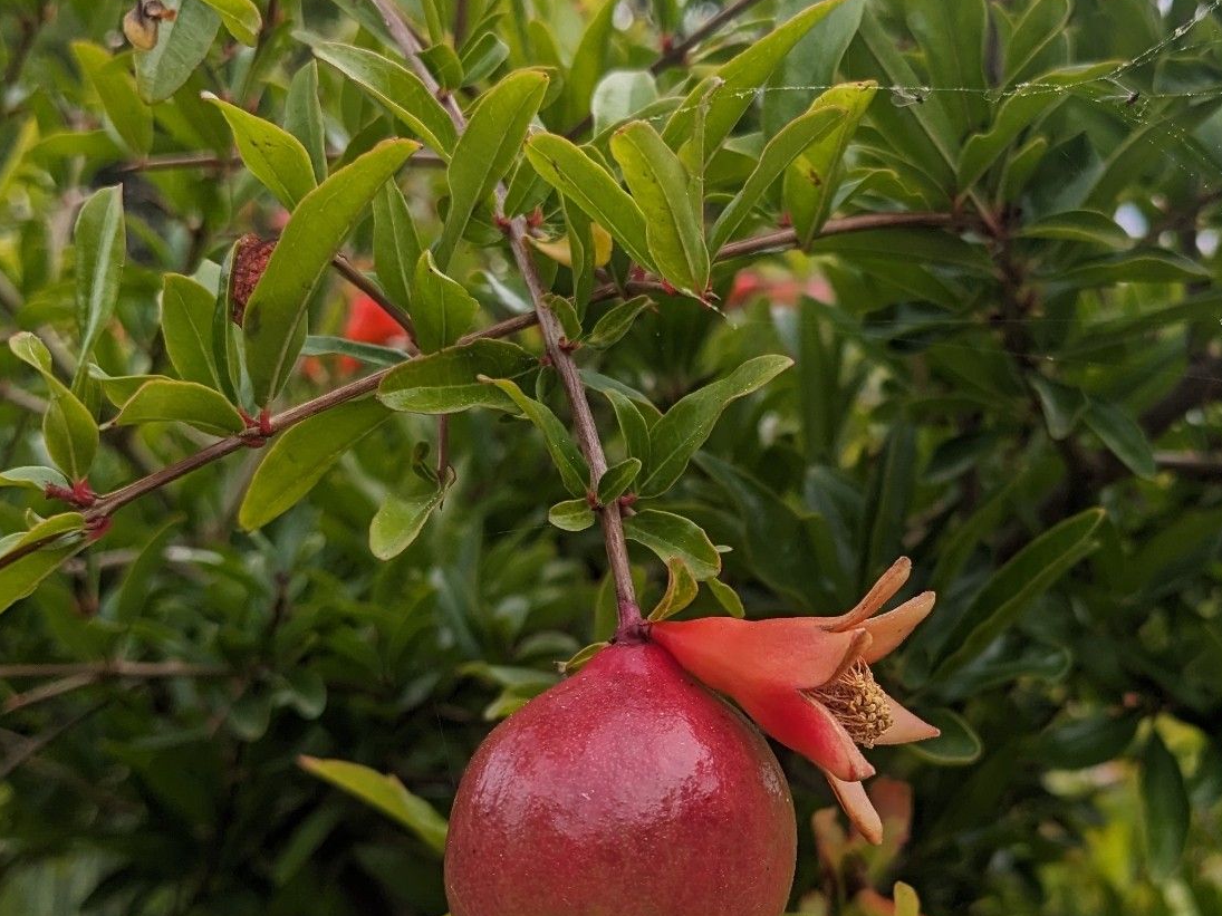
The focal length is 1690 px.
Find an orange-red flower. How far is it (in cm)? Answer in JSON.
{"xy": [812, 682], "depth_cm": 24.0}
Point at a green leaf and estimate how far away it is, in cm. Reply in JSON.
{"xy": [308, 260], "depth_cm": 25.6}
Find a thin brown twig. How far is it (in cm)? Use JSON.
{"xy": [547, 327], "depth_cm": 25.5}
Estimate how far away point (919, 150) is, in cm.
33.7
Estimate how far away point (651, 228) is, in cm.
25.7
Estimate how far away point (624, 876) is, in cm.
23.0
